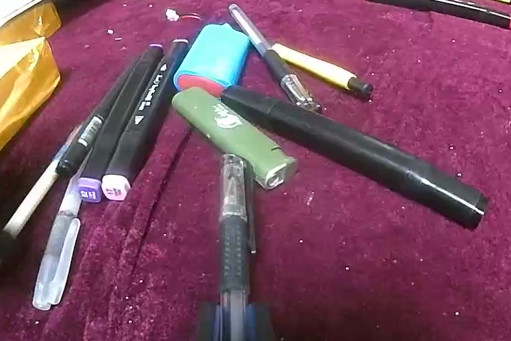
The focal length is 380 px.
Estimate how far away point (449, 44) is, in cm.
23.0
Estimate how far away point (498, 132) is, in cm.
16.7
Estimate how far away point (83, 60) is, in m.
0.30
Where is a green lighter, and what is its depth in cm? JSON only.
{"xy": [199, 107], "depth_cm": 18.9}
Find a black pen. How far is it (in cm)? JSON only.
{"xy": [288, 80], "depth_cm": 20.3}
